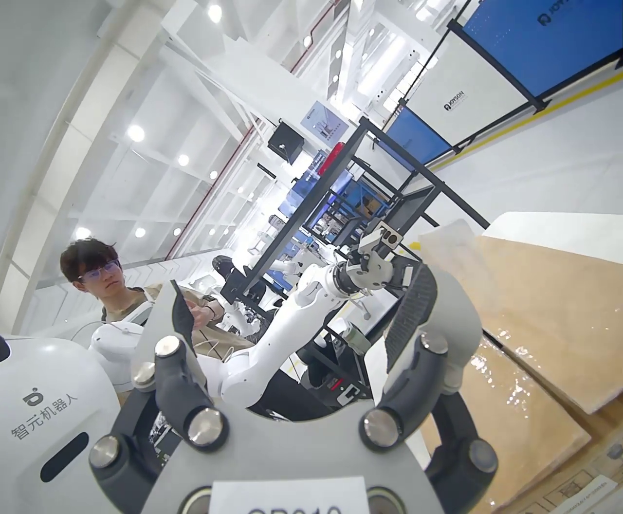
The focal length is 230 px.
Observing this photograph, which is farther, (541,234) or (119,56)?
(119,56)

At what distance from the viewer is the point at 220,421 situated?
6.2 cm

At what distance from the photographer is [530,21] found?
1294 mm

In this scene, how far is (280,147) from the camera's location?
11.073ft

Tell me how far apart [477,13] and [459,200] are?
181.0 centimetres

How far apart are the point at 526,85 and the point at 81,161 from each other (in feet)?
15.13

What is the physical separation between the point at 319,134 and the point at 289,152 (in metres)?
0.48

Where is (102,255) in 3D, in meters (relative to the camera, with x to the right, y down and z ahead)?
(-0.763, 0.011, 0.868)

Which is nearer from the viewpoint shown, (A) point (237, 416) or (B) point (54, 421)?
(A) point (237, 416)

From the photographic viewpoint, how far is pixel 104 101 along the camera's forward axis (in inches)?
107.27

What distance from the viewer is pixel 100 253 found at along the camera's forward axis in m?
0.87

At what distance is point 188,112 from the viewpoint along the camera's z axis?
13.251 feet

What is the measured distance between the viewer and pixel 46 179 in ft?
8.93

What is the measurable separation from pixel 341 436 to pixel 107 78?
424.5 cm

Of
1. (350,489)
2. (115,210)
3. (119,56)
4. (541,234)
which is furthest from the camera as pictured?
(115,210)

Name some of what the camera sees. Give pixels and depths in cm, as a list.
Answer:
- box (545,302): 21.4 cm

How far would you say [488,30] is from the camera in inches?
58.71

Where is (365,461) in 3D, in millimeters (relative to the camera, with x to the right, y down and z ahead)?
(15, 51, 56)
